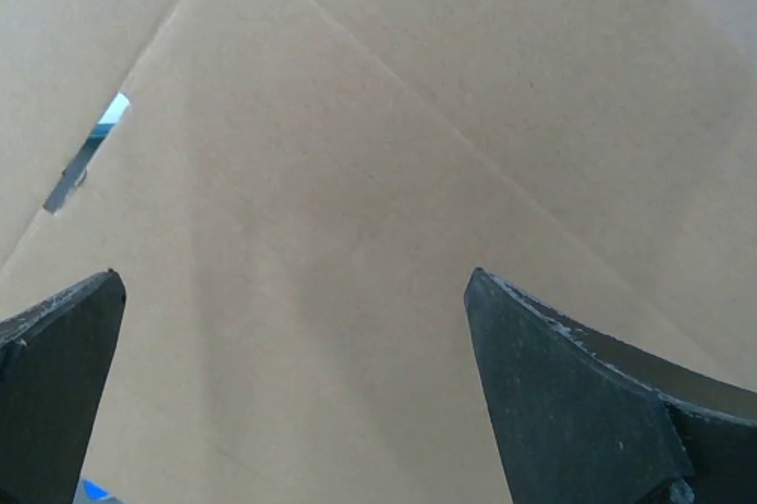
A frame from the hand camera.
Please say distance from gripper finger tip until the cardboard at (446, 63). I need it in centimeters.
6.9 centimeters.
